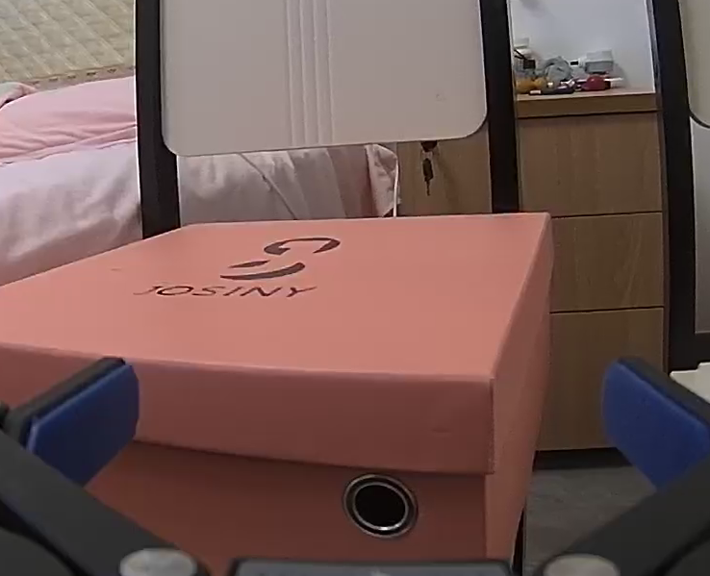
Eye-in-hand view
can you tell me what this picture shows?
a pinkish josiny box sits in front of a gripper with blue-padded fingers, with a chair back, a bed with pink bedding and a wooden drawer unit behind it.
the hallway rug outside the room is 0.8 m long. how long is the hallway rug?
0.8 m
In this image, which is closer: the spot at 278,195 or the spot at 641,29? Use a full sentence.
The nearer to the camera, of the spot at 278,195 and the spot at 641,29, is the spot at 278,195.
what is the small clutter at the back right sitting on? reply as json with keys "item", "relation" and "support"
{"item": "small clutter", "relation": "on", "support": "wooden drawer unit"}
Which is nearer to the camera, would you say: the spot at 511,95 or the spot at 365,172? Use a full sentence.
Of the spot at 511,95 and the spot at 365,172, nearest the camera position is the spot at 511,95.
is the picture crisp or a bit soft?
it's a bit soft, especially in the background, but the main shapes are easy to make out.
Of the wooden nightstand at 593,247 and the spot at 547,58, which has the smaller depth? Use a full sentence.
Checking the wooden nightstand at 593,247 against the spot at 547,58, the one with less depth is the wooden nightstand at 593,247.
Checking: how far is the spot at 165,431 from my camera right now? A rough figure will do. Use a full sentence.
The spot at 165,431 appears at a camera distance of 25 centimetres.
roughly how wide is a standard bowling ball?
a standard bowling ball is about 21.6 cm across.
